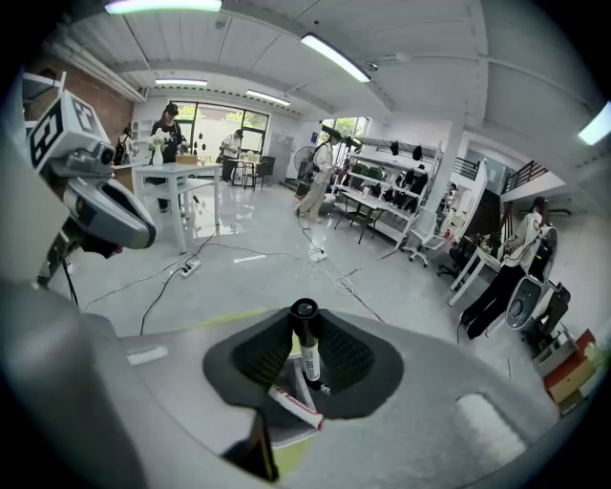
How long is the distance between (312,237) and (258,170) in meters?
2.48

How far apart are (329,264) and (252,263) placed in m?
0.81

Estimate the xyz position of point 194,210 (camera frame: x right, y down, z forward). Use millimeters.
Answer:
(-1794, -475, 1936)

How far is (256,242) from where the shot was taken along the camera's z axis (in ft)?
5.28

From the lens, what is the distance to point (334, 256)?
1.73 metres

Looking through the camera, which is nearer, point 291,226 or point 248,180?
point 291,226

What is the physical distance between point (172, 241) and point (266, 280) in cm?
117.3

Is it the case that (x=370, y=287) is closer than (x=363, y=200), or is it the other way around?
(x=370, y=287)

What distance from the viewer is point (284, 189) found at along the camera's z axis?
4502 millimetres

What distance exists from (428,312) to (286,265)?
1565 millimetres

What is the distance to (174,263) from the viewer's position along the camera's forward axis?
100.4cm

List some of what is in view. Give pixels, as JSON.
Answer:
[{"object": "pen holder", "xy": [283, 432]}, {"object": "black pen", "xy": [306, 345]}]

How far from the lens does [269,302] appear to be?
98.0 cm

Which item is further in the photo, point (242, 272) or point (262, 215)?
point (262, 215)

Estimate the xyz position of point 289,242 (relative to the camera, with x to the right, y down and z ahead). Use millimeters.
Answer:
(-211, 22, 1782)

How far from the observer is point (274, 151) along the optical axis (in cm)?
445.5

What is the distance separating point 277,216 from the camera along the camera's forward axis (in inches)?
95.68

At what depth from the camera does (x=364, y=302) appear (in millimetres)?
1175
